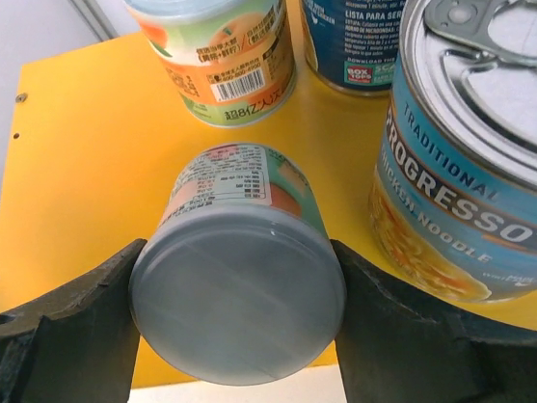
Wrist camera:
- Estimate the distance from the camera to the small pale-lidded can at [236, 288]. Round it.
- Relative to the camera, the small pale-lidded can at [236, 288] sits at a depth of 4 in.
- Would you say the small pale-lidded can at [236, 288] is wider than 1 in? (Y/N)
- Y.
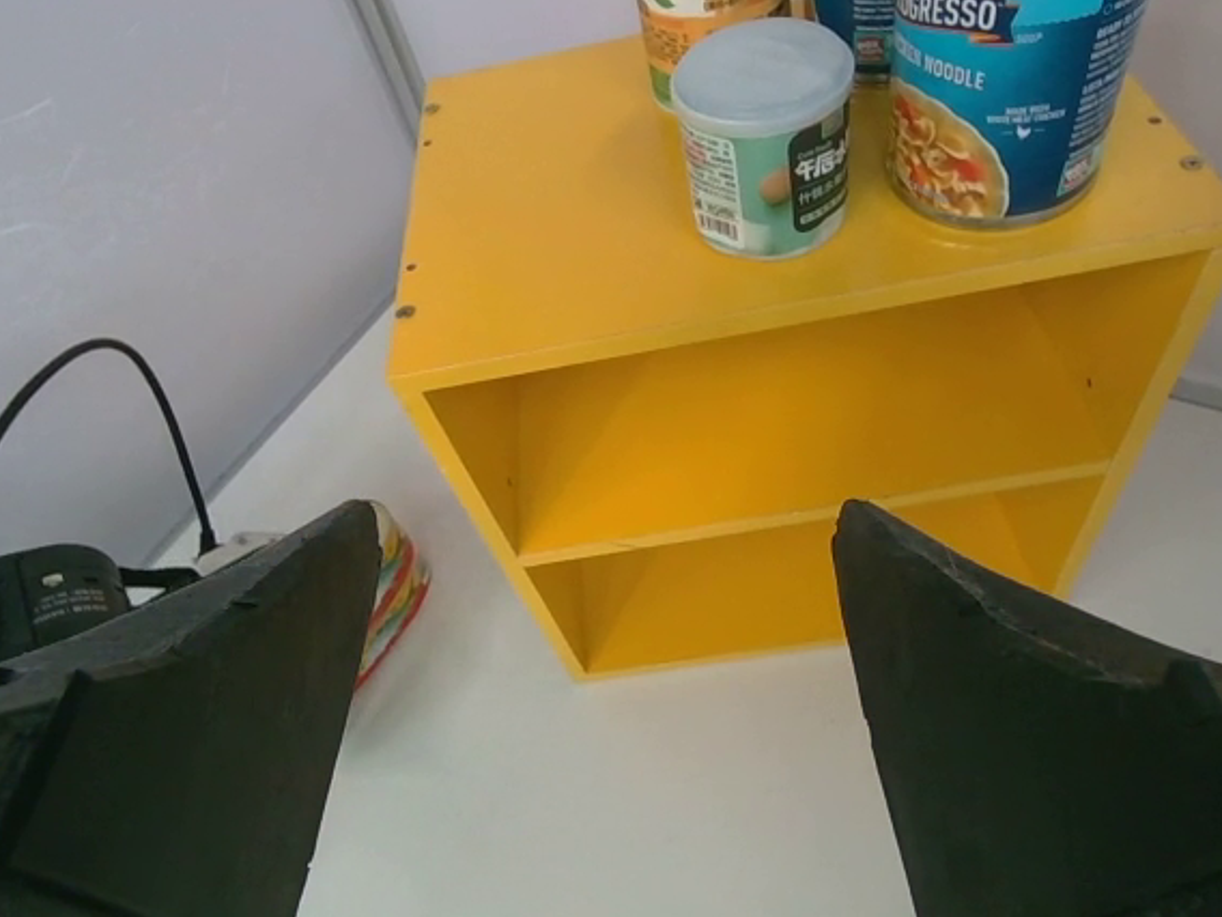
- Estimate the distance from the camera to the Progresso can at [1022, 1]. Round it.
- Relative to the camera, the Progresso can at [1022, 1] sits at a depth of 10 in.
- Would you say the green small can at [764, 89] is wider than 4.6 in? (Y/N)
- N.
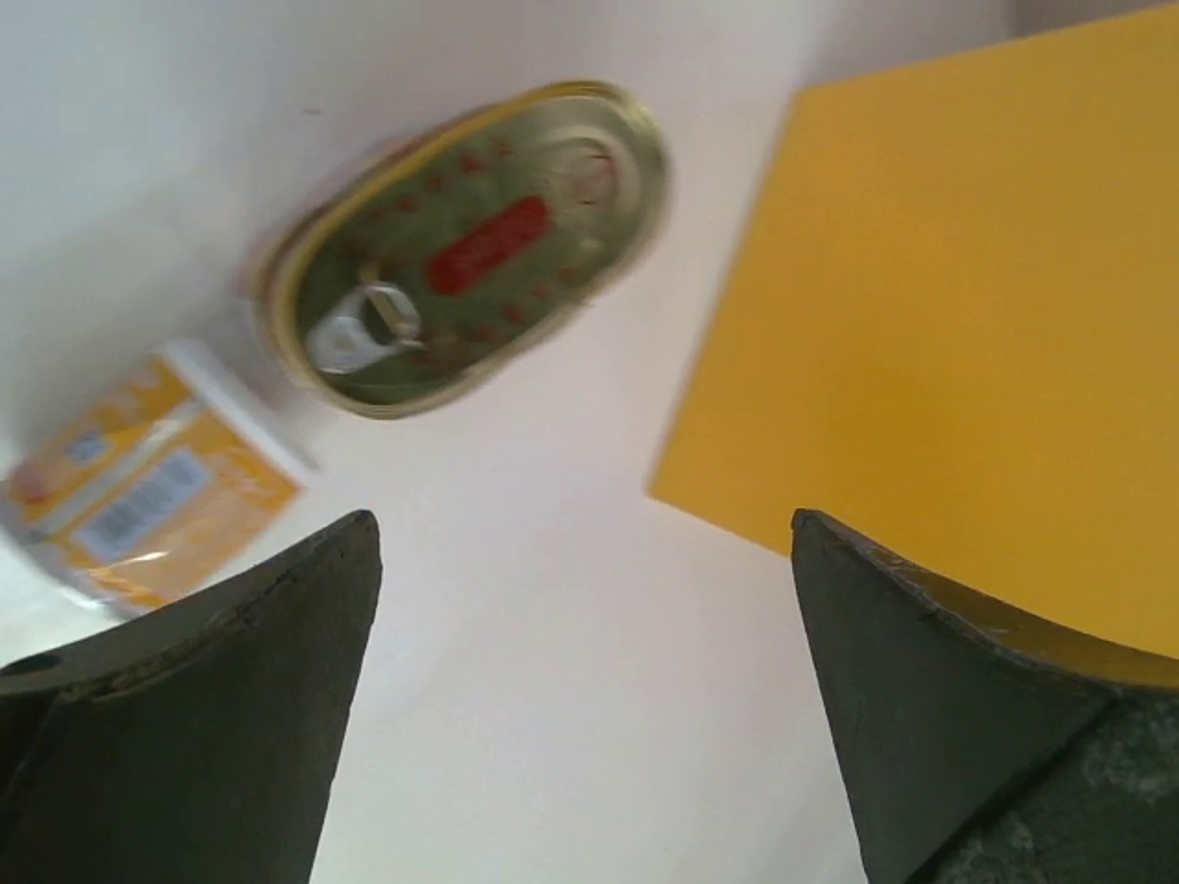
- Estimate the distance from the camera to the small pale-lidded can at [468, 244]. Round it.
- Relative to the camera, the small pale-lidded can at [468, 244] sits at a depth of 9 in.
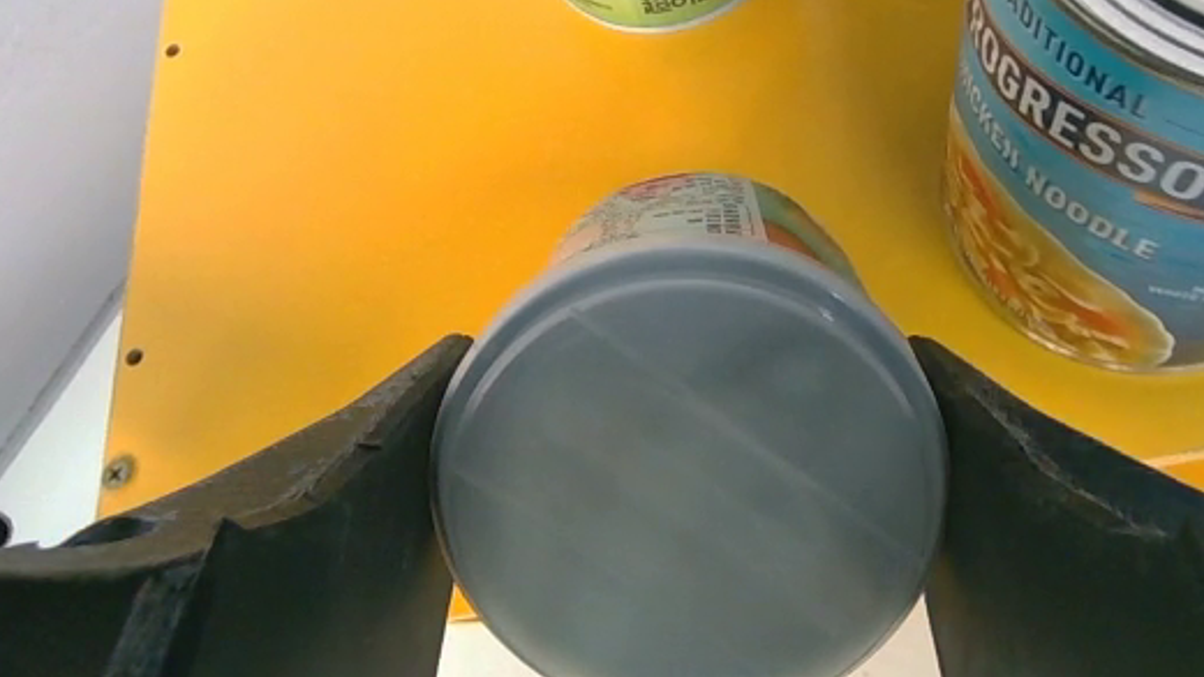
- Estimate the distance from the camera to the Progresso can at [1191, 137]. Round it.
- Relative to the camera, the Progresso can at [1191, 137] sits at a depth of 4 in.
